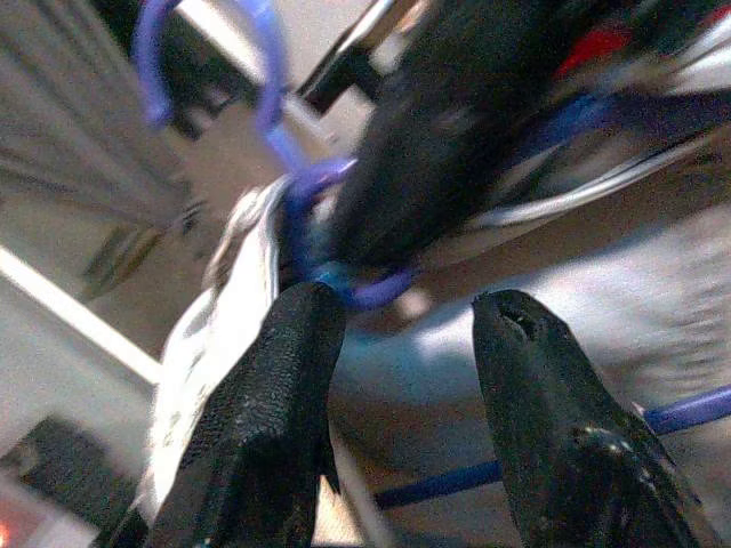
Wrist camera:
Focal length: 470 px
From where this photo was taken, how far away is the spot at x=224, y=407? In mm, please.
That's 63 mm.
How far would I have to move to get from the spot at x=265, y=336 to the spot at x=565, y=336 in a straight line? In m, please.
Looks like 0.05 m.
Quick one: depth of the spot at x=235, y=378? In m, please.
I'd estimate 0.07 m.
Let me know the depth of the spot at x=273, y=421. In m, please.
About 0.06 m.
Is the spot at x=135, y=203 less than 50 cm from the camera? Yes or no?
No.
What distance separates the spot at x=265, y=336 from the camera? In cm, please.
Maybe 7 cm.
